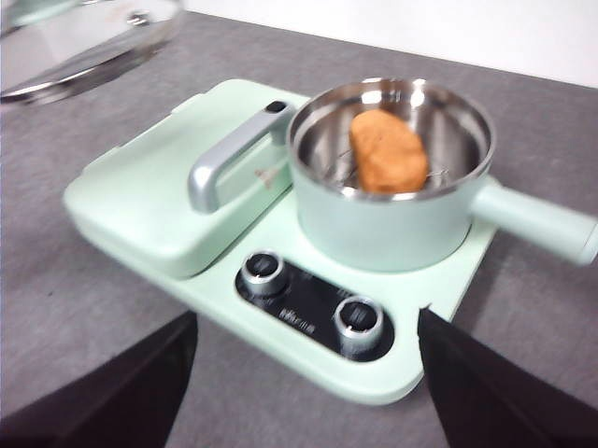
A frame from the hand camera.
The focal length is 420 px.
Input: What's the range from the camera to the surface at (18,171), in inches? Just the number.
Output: 22.6
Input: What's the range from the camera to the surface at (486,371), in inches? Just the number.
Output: 3.4
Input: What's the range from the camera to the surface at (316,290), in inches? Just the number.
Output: 13.1
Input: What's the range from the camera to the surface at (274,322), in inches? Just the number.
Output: 12.4
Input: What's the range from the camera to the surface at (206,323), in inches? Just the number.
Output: 15.1
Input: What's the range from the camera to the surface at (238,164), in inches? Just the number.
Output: 15.1
